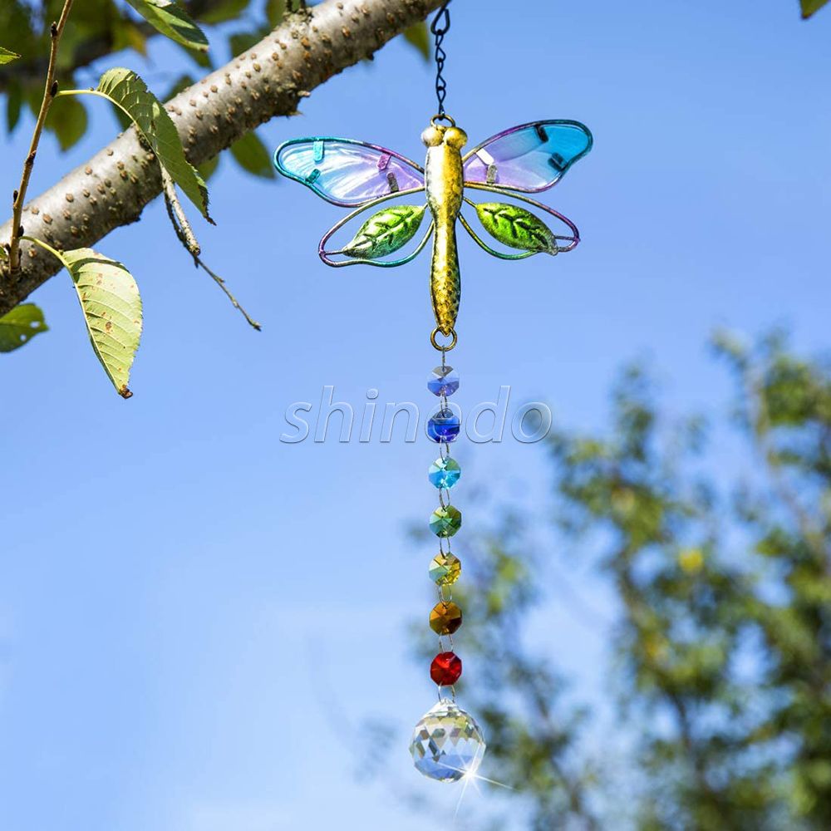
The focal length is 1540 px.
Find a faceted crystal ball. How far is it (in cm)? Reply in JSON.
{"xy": [447, 743], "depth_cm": 62.3}
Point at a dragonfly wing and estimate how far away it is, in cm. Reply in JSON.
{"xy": [347, 169], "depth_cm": 69.1}
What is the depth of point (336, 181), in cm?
69.0
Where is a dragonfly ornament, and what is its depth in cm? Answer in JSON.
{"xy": [444, 198], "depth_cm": 66.9}
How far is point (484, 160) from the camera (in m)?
0.693
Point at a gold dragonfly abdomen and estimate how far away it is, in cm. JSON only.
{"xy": [445, 218], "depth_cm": 66.6}
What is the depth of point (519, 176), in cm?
70.0
